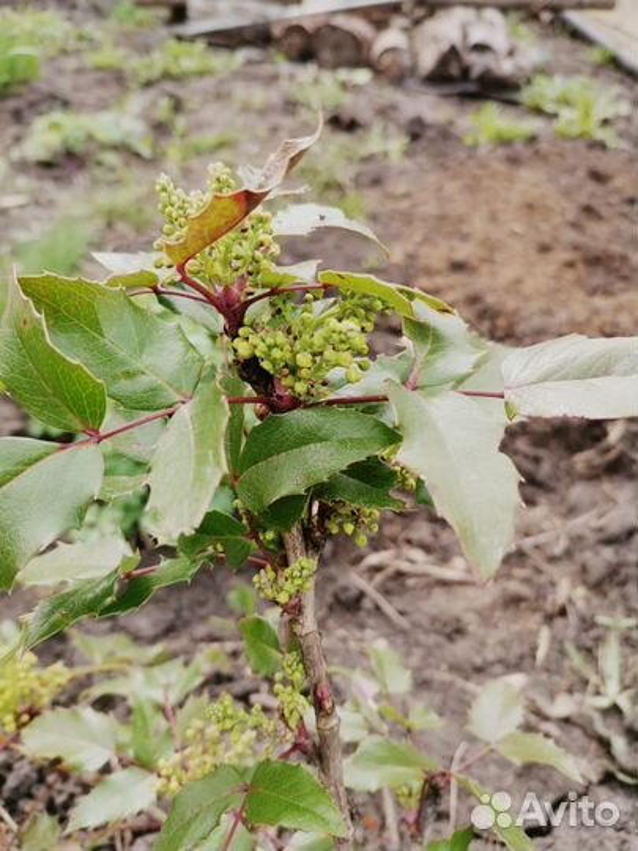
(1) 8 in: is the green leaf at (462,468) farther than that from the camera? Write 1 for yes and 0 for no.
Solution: 1
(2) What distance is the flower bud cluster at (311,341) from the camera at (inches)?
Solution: Approx. 18.4 in.
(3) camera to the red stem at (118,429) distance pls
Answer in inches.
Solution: Approx. 18.6 in.
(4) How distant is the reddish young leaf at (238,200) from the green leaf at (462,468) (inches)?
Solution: Approx. 4.8 in.
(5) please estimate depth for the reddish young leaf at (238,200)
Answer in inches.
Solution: Approx. 17.1 in.
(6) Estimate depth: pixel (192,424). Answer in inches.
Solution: Approx. 17.3 in.
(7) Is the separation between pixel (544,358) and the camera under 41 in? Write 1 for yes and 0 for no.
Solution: 1
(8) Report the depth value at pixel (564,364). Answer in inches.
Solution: Approx. 18.7 in.
